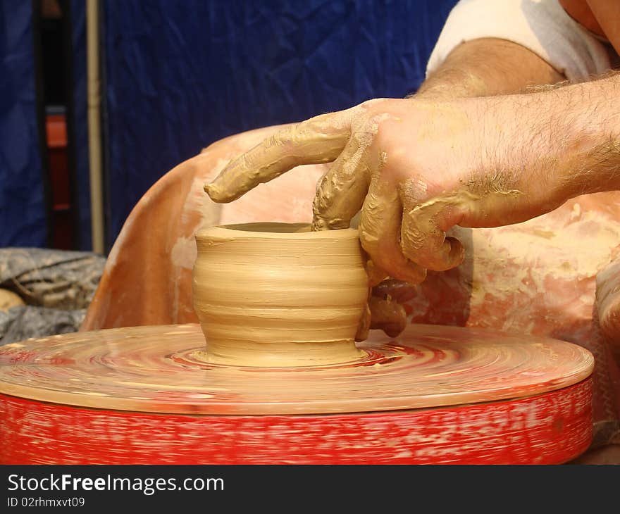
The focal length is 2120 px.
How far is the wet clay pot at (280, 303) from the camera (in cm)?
114.9
